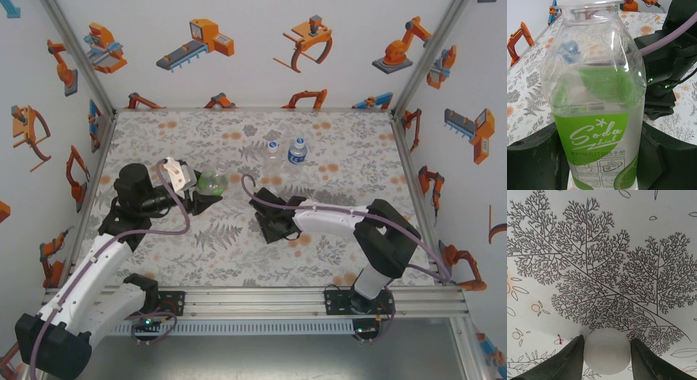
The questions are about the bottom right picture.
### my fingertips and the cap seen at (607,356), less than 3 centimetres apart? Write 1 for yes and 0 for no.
1

